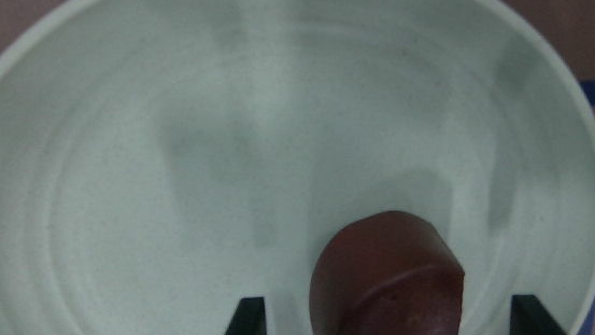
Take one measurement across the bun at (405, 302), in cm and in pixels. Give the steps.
Actual size ≈ 4.8 cm
Endpoints: (310, 302), (462, 302)
Apparent size = 462 - 310 = 152 px
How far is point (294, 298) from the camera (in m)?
0.177
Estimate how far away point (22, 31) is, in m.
0.134
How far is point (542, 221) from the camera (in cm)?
17.1
